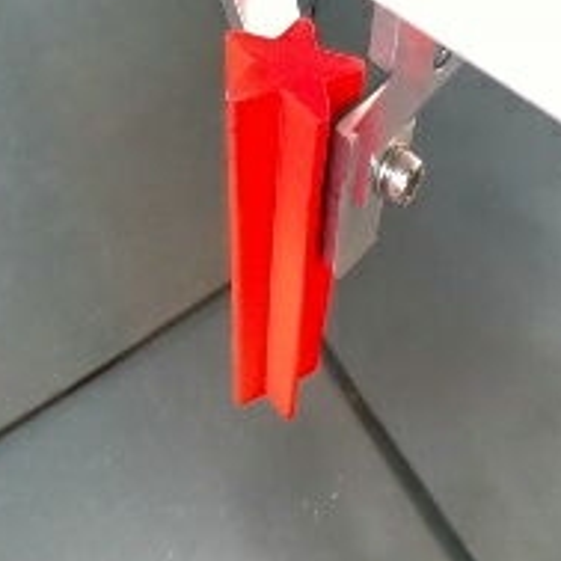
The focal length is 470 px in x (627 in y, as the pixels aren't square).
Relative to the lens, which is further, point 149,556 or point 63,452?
point 63,452

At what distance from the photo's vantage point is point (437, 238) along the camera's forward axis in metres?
0.27

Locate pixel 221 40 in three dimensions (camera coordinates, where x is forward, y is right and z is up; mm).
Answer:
(320, -40, 122)

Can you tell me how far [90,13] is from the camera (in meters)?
0.28

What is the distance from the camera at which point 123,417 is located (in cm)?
28.8

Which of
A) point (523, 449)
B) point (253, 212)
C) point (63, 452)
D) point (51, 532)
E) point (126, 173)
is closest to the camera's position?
point (253, 212)

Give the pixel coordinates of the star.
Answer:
(280, 221)

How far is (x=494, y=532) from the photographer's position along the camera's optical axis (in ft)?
0.77

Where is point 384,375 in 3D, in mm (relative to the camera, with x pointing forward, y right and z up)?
(277, 62, -43)

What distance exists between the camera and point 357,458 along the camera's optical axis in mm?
277

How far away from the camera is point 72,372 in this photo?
0.29 m

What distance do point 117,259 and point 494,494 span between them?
0.794ft

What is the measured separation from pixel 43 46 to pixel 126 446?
184 mm

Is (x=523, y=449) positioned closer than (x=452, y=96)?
Yes

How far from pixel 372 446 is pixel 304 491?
0.05 m

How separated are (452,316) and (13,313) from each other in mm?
255

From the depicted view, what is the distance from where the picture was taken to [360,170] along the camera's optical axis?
0.11 meters

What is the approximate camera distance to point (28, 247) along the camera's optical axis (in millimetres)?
275
